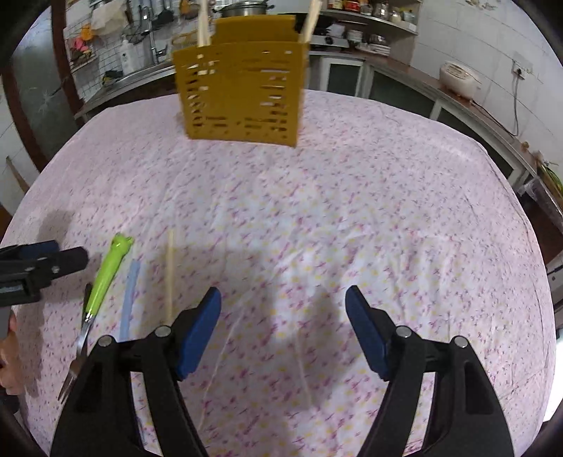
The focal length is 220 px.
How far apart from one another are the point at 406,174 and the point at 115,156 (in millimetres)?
411

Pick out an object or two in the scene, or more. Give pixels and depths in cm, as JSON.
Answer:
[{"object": "yellow slotted holder", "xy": [243, 91], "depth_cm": 20.1}, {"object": "pale blue stick", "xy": [128, 295], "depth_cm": 13.8}]

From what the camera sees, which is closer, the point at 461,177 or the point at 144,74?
the point at 461,177

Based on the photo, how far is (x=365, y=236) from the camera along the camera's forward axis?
179 mm

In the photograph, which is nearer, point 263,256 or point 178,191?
point 263,256

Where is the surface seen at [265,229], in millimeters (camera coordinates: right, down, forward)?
(-14, -2, 180)

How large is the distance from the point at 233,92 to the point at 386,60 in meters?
1.413

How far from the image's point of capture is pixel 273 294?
149 millimetres

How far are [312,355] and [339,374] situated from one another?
0.074 ft

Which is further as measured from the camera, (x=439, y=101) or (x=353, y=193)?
(x=439, y=101)

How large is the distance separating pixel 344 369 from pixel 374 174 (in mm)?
203

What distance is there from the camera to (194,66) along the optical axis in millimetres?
176

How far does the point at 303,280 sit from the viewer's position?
0.511ft

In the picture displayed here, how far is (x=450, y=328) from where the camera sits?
0.420 ft

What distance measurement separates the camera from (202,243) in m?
0.169

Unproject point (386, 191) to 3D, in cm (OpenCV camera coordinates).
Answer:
(11.3, -4.2, 21.2)

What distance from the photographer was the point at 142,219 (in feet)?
0.595

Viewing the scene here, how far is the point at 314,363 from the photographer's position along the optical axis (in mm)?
122
